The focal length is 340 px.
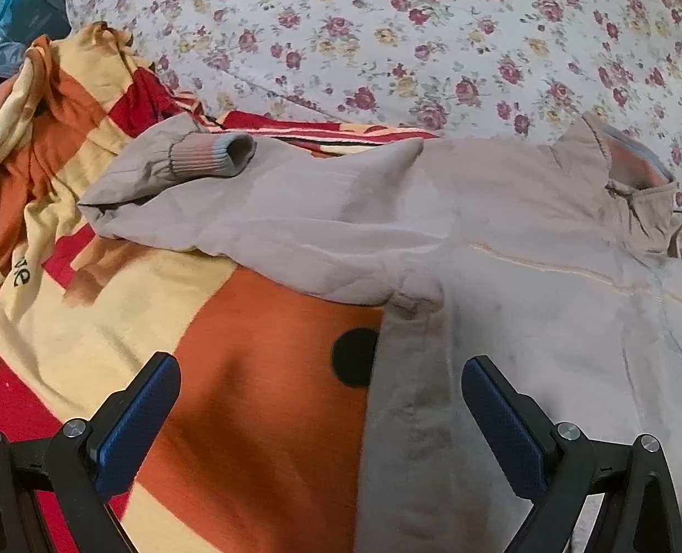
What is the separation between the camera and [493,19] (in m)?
0.27

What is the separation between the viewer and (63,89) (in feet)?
0.82

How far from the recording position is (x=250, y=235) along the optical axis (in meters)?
0.18

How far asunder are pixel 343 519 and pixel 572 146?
1.209ft

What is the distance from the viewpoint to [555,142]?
0.29 m

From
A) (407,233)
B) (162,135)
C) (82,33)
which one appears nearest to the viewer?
(407,233)

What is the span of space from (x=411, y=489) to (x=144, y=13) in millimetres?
613

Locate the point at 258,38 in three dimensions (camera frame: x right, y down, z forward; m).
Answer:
(-0.094, -0.284, 0.326)

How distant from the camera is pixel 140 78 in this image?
0.32 m

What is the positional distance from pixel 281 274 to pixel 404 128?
0.24m

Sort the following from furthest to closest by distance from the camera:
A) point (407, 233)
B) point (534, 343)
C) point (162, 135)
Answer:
point (162, 135)
point (407, 233)
point (534, 343)

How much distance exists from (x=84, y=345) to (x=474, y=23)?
1.465ft

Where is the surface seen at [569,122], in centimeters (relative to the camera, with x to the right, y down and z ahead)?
(25.5, -16.6, 28.5)

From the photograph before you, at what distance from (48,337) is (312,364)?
166 mm

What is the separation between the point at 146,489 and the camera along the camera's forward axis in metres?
0.11

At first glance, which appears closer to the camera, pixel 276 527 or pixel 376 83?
pixel 276 527

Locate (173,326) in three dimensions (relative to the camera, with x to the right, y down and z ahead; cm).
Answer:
(-8.9, 2.8, 16.6)

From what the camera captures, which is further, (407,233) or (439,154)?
(439,154)

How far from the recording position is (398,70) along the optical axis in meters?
0.31

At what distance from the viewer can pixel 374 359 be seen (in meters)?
0.16

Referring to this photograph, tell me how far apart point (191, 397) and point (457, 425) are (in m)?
0.12

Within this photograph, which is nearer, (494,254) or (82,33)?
(494,254)

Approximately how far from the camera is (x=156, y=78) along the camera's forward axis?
351mm
